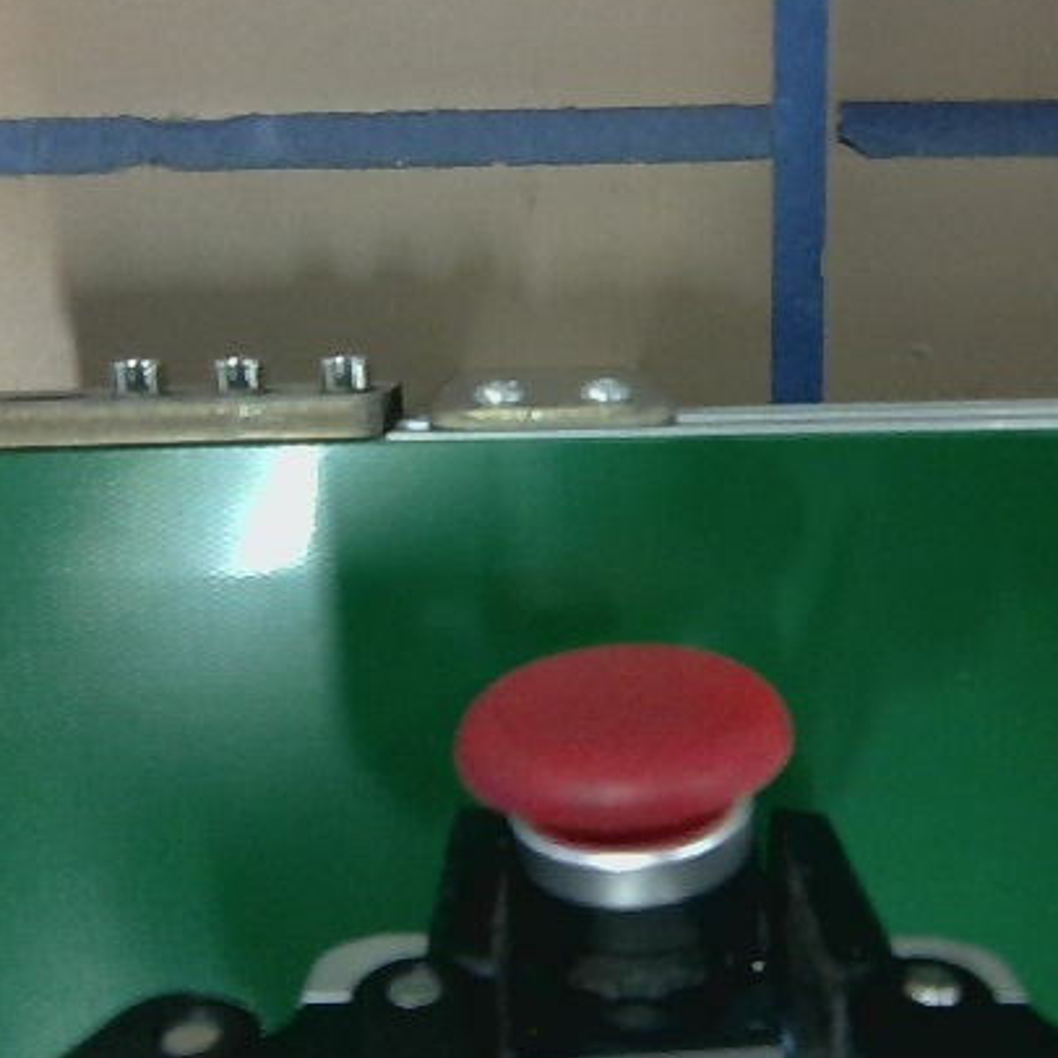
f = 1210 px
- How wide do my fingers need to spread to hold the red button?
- It's about 4.1 centimeters across.
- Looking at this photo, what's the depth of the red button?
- It's 14.4 centimeters away.
